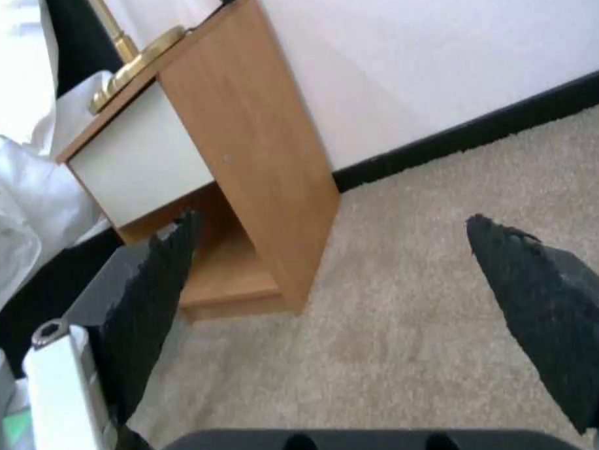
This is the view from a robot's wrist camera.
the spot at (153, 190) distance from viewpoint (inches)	24.7
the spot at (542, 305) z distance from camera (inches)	3.3
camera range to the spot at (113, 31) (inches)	25.5
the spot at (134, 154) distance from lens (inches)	23.1
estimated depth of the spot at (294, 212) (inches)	27.6
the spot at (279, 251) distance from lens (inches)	25.4
